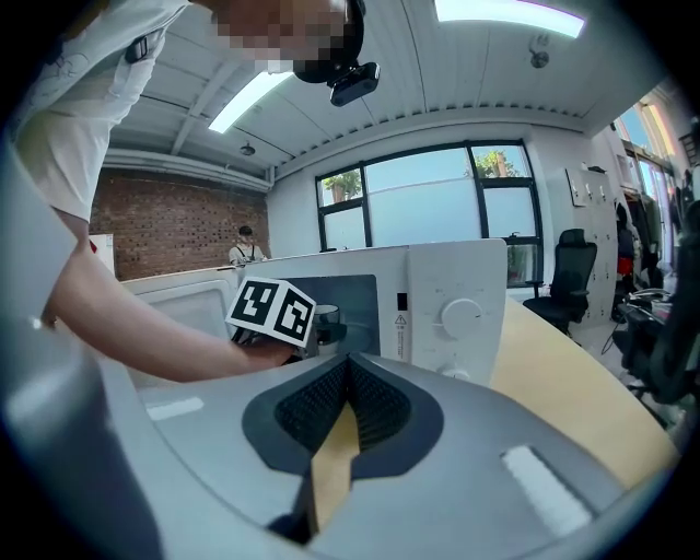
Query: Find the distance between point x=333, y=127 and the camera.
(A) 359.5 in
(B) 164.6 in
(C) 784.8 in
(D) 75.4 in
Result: D
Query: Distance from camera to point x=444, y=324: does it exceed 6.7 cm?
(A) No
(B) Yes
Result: B
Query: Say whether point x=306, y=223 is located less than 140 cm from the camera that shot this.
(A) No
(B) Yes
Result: A
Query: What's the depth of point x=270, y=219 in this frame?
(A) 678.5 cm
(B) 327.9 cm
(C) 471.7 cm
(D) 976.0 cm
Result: B
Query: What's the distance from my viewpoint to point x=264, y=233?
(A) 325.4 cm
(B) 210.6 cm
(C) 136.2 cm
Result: A
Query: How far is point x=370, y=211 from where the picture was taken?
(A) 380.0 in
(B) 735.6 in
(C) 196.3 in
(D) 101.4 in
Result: D
